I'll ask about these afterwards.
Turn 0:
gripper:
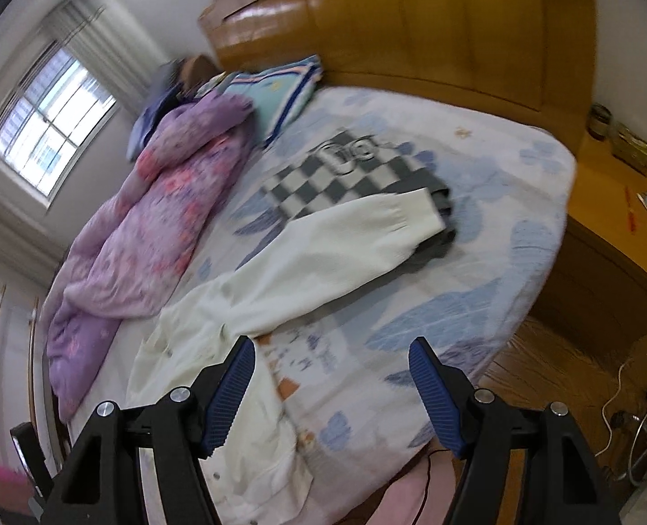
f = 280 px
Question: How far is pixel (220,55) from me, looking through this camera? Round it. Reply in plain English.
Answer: Measured from the camera, pixel (220,55) is 122 cm away.

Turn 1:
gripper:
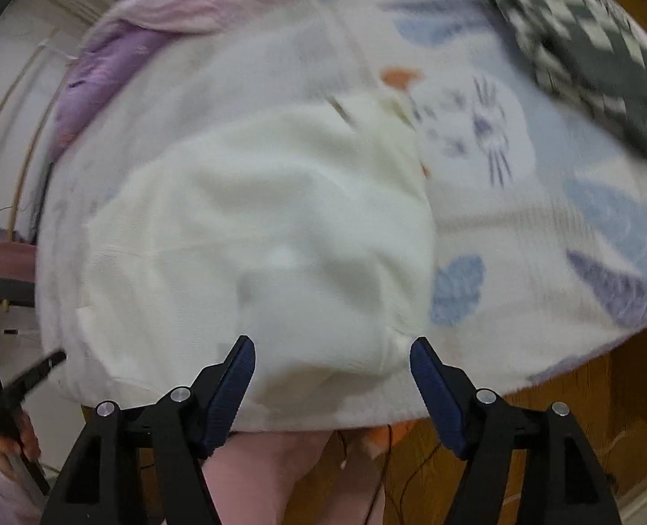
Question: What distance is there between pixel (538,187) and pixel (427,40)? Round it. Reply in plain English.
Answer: The actual distance between pixel (538,187) and pixel (427,40) is close to 26 cm.

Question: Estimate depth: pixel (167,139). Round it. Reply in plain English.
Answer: Pixel (167,139) sits 39 cm from the camera.

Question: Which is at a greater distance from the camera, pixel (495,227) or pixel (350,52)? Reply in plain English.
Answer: Between pixel (350,52) and pixel (495,227), the one that lies farther from the camera is pixel (350,52).

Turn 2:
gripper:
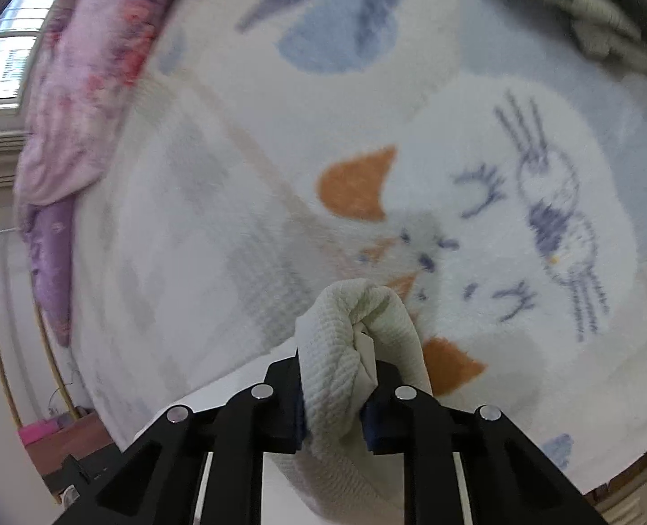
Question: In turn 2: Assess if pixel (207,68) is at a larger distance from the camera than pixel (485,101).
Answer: Yes.

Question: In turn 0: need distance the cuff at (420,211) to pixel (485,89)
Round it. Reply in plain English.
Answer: A string stretched from the cuff at (420,211) to pixel (485,89) would measure 41 cm.

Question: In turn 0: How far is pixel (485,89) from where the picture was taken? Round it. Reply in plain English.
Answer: From where the picture was taken, pixel (485,89) is about 50 cm away.

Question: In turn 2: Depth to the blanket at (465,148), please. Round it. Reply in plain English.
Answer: The camera's distance to the blanket at (465,148) comes out to 13 cm.

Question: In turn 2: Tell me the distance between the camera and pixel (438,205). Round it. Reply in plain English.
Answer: In camera coordinates, pixel (438,205) has a depth of 14 cm.

